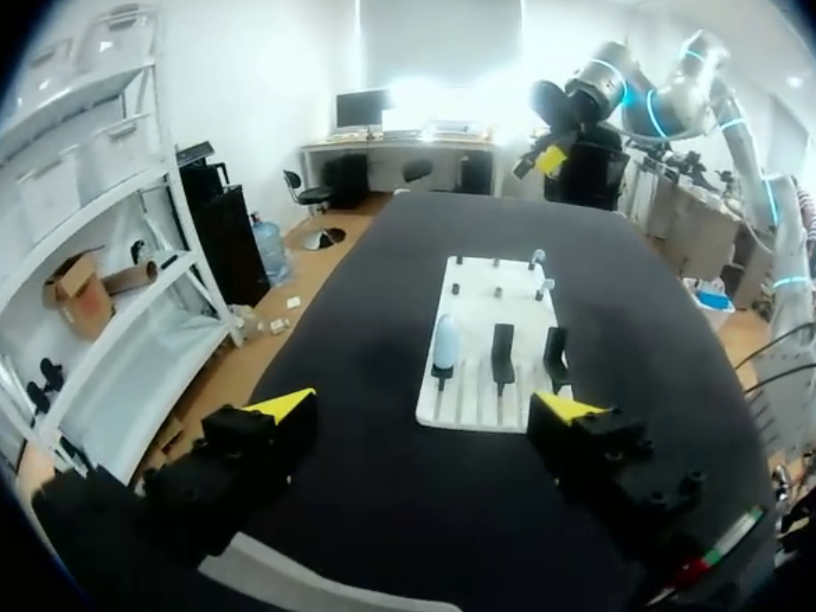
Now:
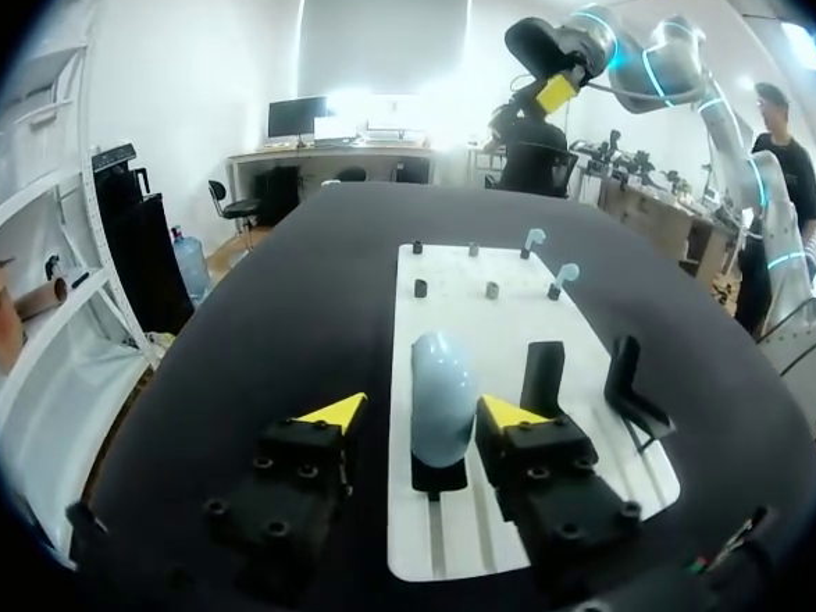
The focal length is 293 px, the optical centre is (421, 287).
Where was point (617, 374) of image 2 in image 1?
[551, 350]
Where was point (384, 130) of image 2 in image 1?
[449, 121]
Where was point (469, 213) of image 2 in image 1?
[506, 226]
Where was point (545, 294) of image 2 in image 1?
[534, 296]
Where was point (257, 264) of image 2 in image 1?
[353, 265]
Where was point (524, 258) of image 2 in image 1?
[530, 269]
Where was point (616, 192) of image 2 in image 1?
[668, 192]
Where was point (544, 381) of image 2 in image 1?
[502, 345]
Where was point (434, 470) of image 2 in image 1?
[439, 371]
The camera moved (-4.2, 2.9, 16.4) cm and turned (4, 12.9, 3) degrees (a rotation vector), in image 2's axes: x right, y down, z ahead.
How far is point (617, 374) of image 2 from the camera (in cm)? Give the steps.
In image 1: (551, 350)
Lens distortion: too large to triangulate
Depth ≈ 14.0 cm
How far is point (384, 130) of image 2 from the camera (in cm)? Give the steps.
In image 1: (449, 121)
Lens distortion: too large to triangulate
Depth ≈ 210.6 cm
